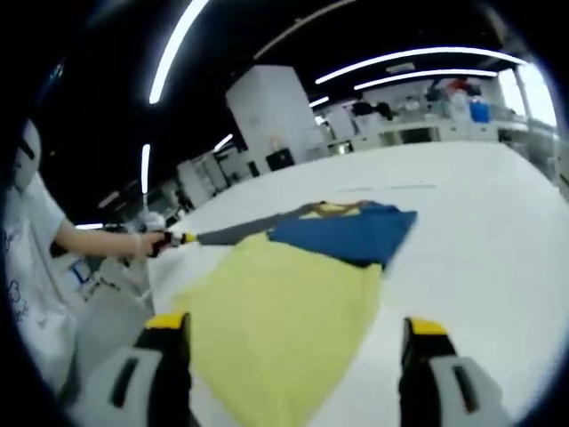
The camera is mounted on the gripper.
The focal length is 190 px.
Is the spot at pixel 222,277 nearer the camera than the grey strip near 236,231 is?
yep
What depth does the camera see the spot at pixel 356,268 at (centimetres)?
That's 24.1 cm.
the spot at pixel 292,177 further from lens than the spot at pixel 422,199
yep
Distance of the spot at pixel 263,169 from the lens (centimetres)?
That's 330.2 cm.
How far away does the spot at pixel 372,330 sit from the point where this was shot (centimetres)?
It's 15.6 cm away.
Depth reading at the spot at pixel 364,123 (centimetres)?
It's about 203.3 cm away.
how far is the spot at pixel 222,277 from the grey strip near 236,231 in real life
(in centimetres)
24.2 cm
